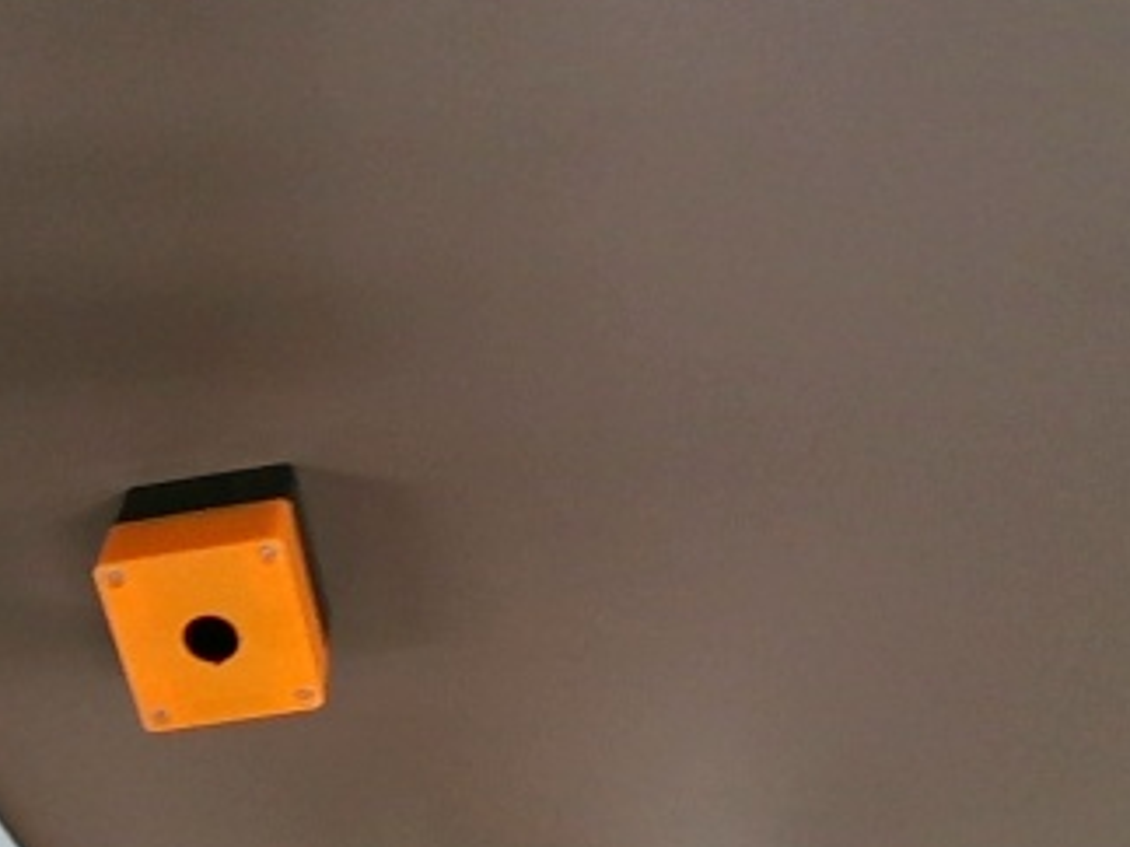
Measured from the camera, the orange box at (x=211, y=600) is fifty-one centimetres away.
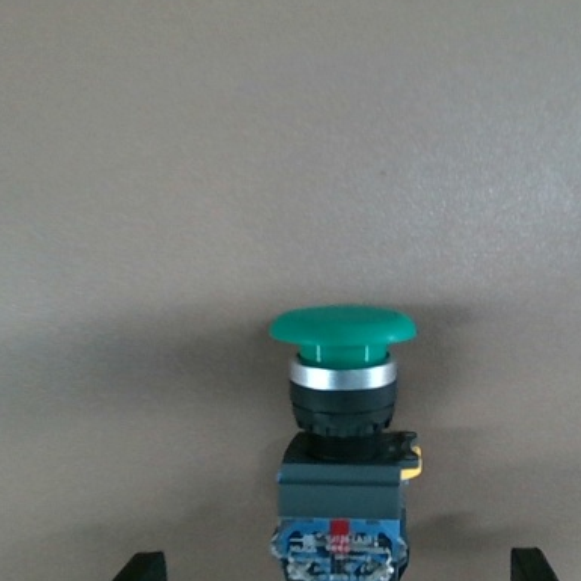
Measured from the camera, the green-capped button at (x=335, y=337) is fifteen centimetres away.
